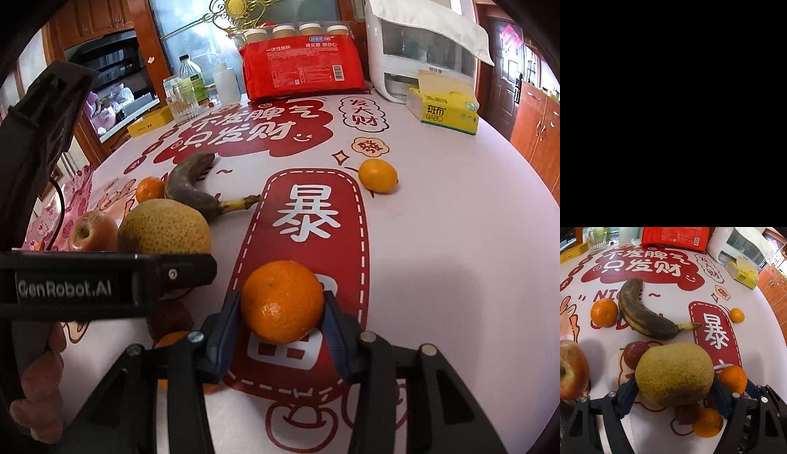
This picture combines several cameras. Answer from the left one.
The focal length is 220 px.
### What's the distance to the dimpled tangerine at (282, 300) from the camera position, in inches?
3.8in

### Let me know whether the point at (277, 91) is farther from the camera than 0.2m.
yes

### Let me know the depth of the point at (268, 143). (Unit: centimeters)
27.5cm

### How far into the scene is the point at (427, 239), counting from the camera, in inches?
5.6in

